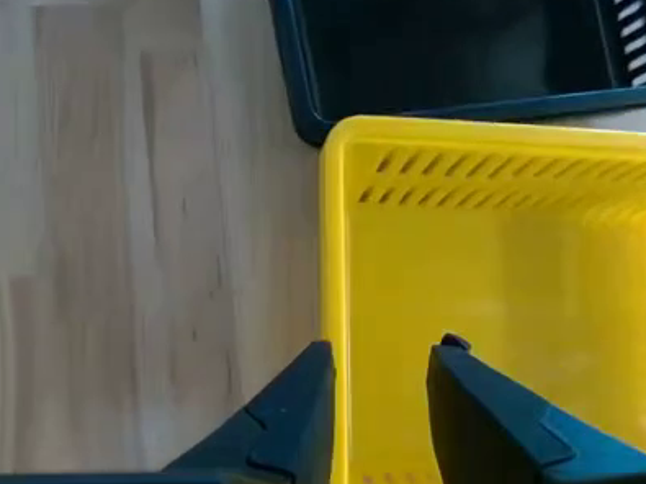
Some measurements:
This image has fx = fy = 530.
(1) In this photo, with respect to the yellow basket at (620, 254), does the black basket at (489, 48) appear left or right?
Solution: Left.
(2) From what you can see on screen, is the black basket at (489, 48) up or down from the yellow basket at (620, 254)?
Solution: Up.
